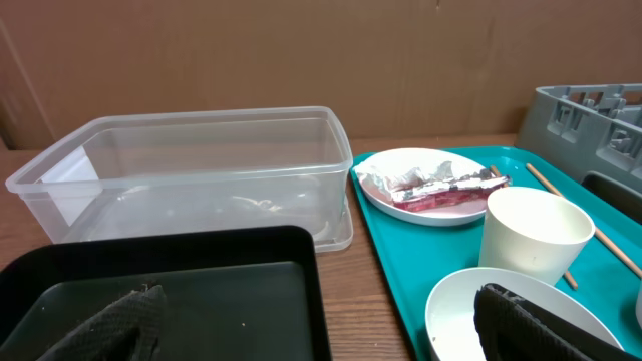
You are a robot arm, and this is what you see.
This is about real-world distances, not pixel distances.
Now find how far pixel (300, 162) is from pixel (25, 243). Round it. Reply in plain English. From pixel (25, 243) to pixel (300, 162) it is 34 centimeters.
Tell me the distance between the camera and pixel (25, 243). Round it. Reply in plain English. The z-distance from the camera to pixel (25, 243) is 37 centimeters.
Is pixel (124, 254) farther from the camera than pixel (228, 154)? no
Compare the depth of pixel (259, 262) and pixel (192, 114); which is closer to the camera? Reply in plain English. Looking at pixel (259, 262) and pixel (192, 114), the camera sits closer to pixel (259, 262).
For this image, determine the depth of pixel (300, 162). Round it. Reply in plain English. The range from the camera to pixel (300, 162) is 49 centimeters.
